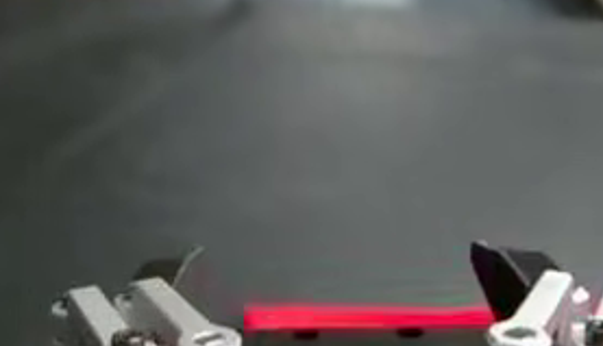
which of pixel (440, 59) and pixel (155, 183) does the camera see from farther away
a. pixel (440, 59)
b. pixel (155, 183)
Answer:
a
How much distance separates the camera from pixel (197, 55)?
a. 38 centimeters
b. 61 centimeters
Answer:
a
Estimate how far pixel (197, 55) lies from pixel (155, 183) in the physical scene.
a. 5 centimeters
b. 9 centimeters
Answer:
b
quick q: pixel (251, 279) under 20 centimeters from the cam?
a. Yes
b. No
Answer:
b
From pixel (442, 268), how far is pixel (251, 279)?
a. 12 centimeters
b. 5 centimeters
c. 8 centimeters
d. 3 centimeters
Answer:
c
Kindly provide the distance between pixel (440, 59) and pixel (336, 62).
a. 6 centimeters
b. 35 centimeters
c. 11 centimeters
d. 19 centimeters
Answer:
a
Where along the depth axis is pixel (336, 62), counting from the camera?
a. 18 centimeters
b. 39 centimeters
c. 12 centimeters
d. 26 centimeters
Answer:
b
